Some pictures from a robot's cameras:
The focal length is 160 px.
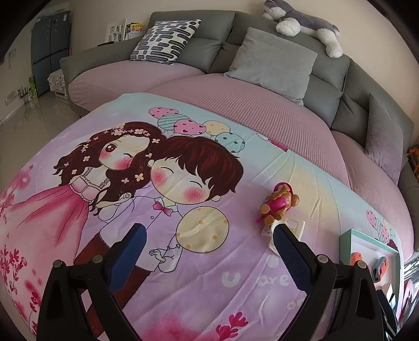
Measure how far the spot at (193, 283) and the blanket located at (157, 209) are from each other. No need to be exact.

0.10 m

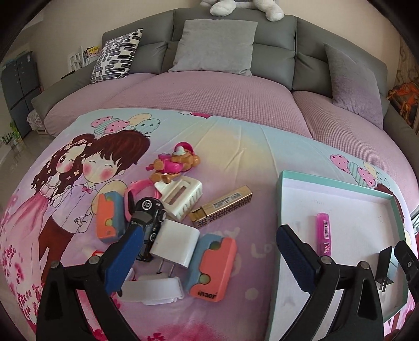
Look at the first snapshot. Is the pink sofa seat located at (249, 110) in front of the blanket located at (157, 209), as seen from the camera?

nope

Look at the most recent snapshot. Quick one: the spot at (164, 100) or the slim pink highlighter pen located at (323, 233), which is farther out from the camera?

the spot at (164, 100)

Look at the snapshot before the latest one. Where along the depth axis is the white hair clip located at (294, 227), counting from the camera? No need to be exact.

0.18 m

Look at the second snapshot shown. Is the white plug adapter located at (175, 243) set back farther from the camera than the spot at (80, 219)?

nope

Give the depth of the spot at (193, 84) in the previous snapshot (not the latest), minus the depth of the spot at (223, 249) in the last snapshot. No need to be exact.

0.36 m

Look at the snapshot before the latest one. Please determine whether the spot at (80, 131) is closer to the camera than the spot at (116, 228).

nope

